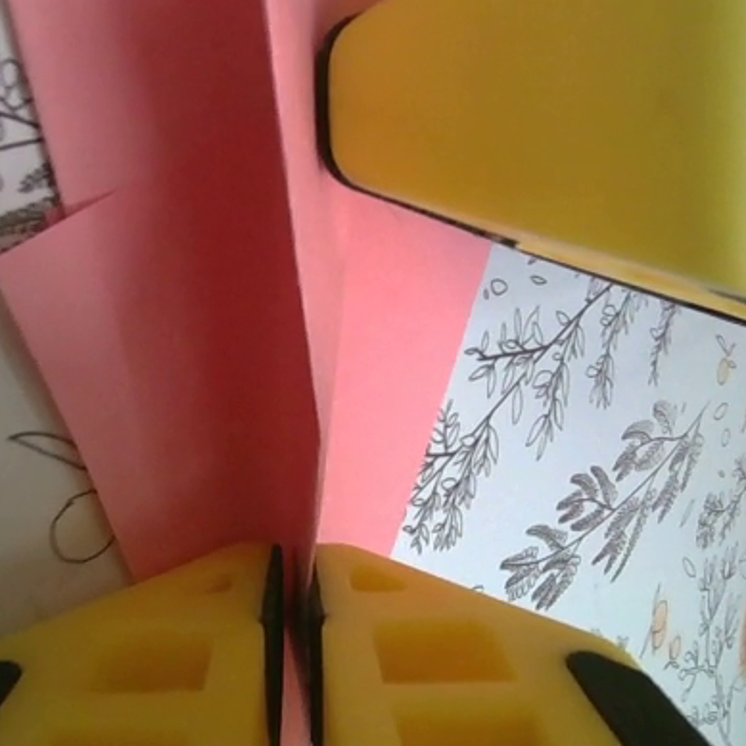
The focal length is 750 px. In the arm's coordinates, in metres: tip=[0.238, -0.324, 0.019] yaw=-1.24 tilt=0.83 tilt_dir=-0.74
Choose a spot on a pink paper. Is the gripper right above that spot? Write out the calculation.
Pink paper: at (240, 325)
Where the gripper would land: (261, 561)
Gap right in the image ≈ -0.006 m
Gap up in the image ≈ 0.033 m
Image right, in the arm's axes = (cos(yaw), sin(yaw)) = (cos(-1.24), sin(-1.24)) = (0.325, -0.946)
Image up, in the arm's axes = (-sin(yaw), cos(yaw)) = (0.946, 0.325)
Move = gap right * image right + gap up * image up = -0.006 * (0.325, -0.946) + 0.033 * (0.946, 0.325) = (0.029, 0.016) m
Goal = tip + move = (0.238, -0.324) + (0.029, 0.016) = (0.267, -0.308) m
Distance to move = sqrt(0.029^2 + 0.016^2) = 0.033 m
Lined up (within 0.02 m)? 0.033 >= 0.02, so no
